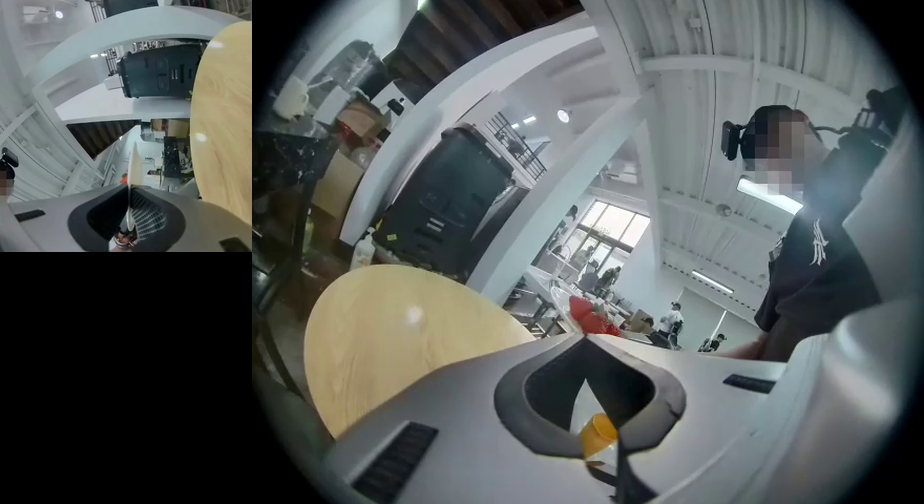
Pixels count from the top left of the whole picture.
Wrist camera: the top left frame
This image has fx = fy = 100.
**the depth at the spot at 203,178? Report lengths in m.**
0.289 m from the camera.

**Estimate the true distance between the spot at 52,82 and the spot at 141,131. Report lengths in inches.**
Roughly 167.0 in in a straight line.

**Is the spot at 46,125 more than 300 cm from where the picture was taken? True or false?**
False.

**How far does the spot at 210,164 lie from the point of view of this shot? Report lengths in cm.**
Estimated at 25.5 cm.

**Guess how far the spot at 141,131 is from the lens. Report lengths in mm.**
About 2423 mm from the camera.

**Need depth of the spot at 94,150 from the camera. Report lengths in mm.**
Looks like 2551 mm.

